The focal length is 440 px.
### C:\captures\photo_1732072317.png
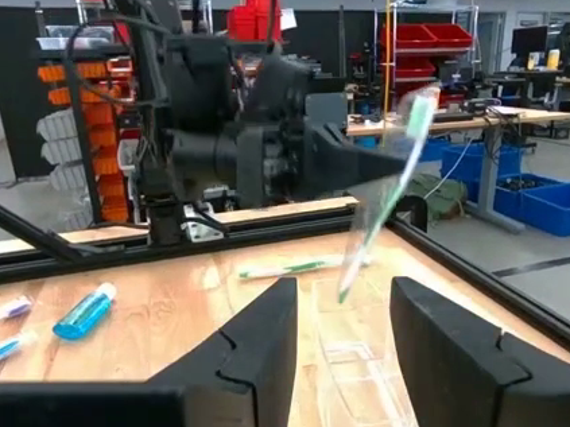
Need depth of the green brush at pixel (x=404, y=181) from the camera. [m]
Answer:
Approx. 0.34 m
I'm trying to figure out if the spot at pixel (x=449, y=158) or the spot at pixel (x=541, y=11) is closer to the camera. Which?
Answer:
The spot at pixel (x=449, y=158)
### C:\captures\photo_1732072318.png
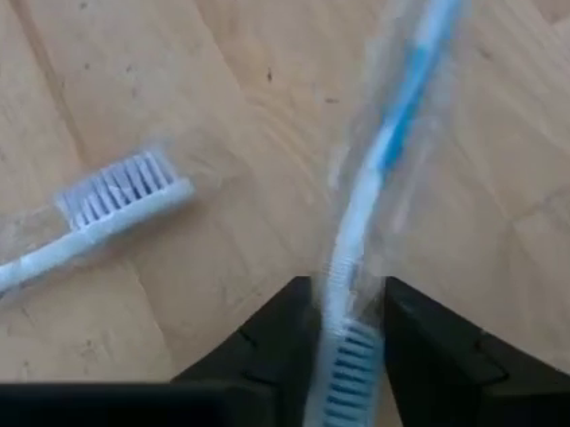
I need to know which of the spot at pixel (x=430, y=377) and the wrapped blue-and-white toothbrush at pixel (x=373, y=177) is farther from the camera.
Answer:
The wrapped blue-and-white toothbrush at pixel (x=373, y=177)
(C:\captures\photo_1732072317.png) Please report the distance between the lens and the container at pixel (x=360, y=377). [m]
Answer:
Approx. 0.40 m
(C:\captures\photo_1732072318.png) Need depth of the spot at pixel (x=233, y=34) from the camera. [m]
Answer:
Approx. 0.13 m
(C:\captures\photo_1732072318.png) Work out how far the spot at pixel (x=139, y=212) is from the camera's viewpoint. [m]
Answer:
Approx. 0.11 m
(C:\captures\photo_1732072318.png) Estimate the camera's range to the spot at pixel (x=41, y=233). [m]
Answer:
Approx. 0.12 m
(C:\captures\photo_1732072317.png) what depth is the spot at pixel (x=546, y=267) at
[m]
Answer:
Approx. 2.31 m
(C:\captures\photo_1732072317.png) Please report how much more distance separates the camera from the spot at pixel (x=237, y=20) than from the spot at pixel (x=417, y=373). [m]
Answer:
Approx. 2.05 m
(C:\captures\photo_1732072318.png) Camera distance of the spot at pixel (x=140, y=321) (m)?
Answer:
Approx. 0.11 m
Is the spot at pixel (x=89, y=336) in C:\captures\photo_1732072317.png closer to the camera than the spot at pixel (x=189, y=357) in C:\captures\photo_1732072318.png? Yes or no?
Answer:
No
